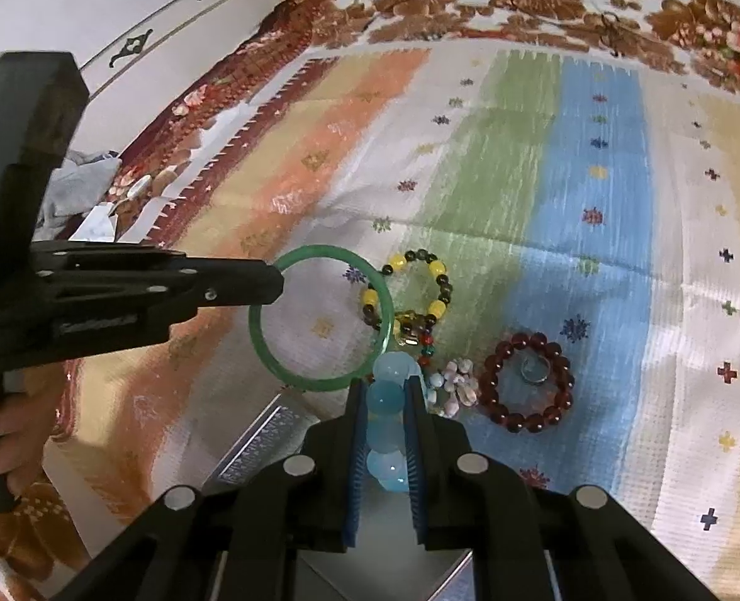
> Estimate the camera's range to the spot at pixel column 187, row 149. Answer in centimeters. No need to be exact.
That's 60 centimeters.
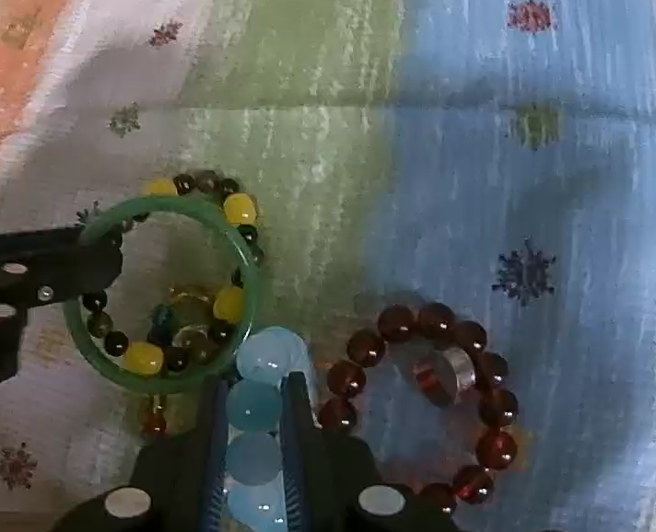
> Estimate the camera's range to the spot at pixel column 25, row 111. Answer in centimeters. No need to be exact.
That's 29 centimeters.
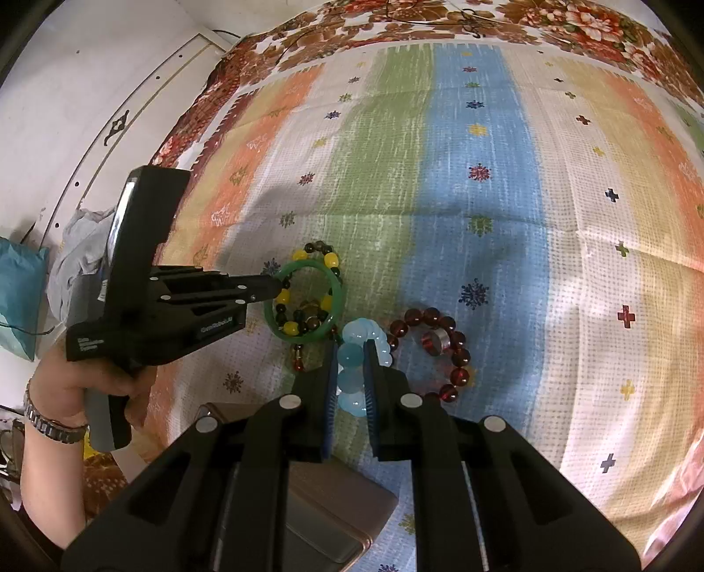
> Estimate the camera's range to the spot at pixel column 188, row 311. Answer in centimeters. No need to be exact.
That's 13 centimeters.
